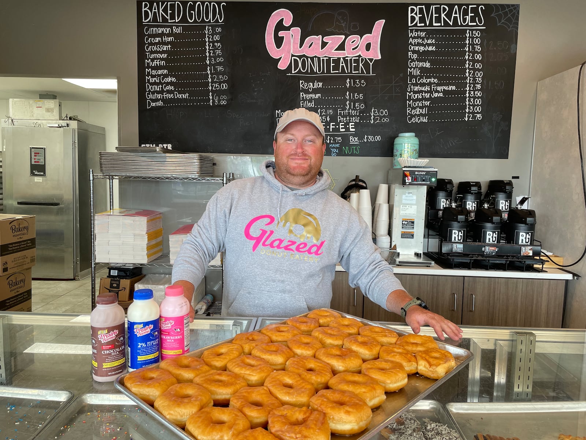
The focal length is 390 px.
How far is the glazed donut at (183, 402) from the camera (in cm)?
82.7
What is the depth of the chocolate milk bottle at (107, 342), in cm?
98.8
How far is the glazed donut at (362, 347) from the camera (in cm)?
112.3
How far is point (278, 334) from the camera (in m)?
1.185
